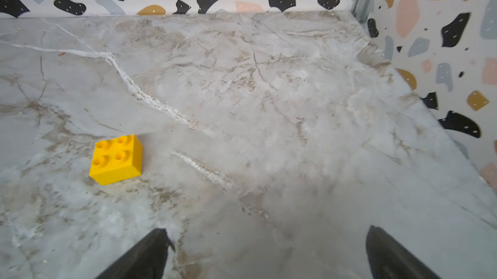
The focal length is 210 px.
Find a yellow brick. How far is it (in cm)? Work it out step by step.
Pixel: (116, 162)
Edges: (111, 139), (120, 180)
Apparent span = √((120 − 111)² + (180 − 139)²) = 42 px
Actual span ≈ 3.5 cm
Depth = focal length × actual span ÷ apparent span = 210 × 3.5 ÷ 42 = 17.5 cm
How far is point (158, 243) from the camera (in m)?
0.088
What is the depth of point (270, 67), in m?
0.292
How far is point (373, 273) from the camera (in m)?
0.091
